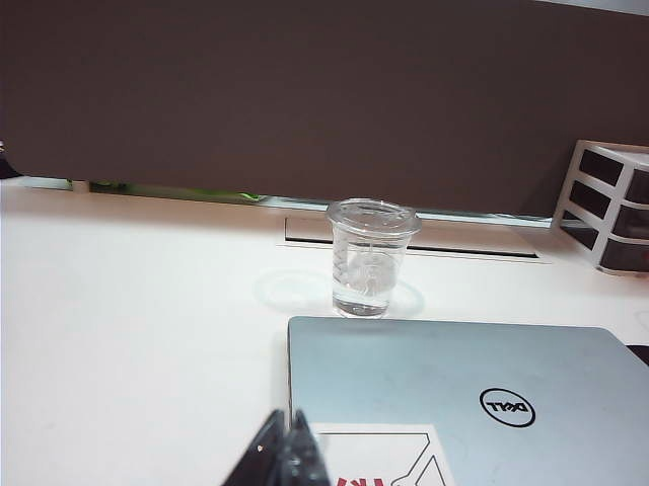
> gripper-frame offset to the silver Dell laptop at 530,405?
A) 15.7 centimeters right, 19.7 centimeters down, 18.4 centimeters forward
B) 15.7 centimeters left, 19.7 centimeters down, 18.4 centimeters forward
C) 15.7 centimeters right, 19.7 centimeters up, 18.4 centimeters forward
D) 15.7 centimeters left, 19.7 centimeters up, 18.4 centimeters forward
A)
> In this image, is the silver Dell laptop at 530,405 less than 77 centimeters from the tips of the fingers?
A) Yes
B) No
A)
